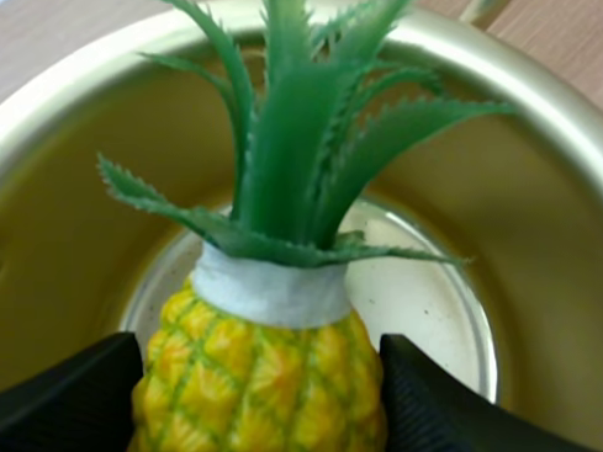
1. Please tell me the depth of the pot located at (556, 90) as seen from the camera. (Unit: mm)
The camera is 102 millimeters from the pot located at (556, 90).
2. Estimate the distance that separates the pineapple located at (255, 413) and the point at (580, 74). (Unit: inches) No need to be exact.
About 7 inches.
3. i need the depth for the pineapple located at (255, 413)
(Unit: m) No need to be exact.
Maybe 0.08 meters.
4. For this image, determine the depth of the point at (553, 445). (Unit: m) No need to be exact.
About 0.06 meters from the camera.
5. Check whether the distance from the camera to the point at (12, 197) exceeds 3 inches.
yep
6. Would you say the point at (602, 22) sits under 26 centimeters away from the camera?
yep
